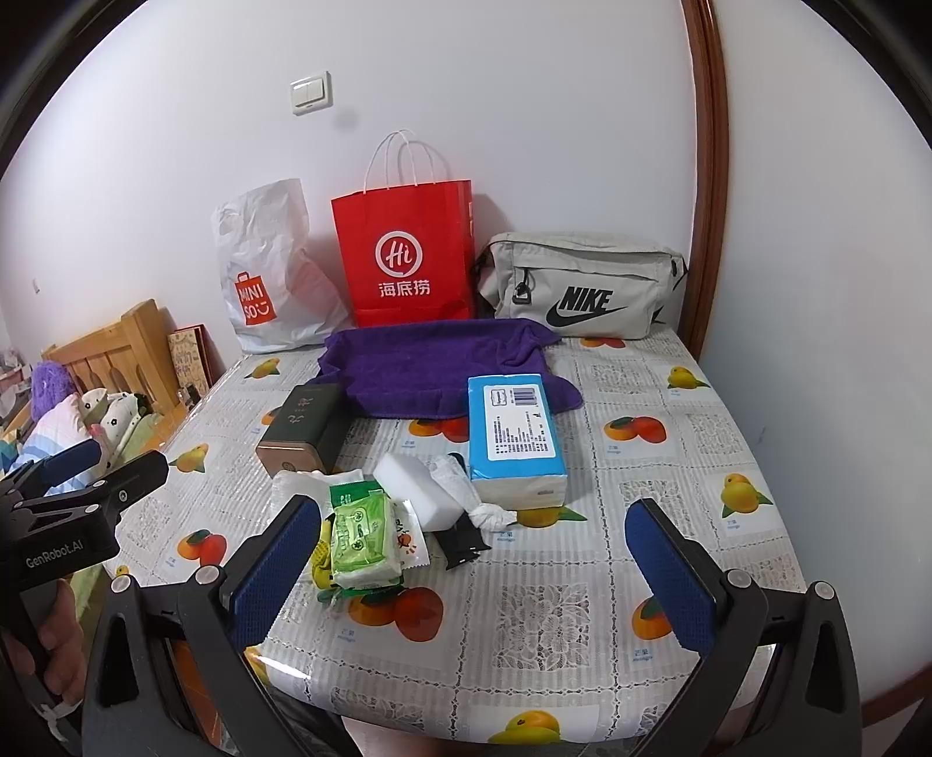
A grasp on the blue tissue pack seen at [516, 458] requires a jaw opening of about 8.7 cm.
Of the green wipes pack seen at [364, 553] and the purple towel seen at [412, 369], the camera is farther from the purple towel.
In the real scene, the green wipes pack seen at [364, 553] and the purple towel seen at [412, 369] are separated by 34.5 cm, point to point.
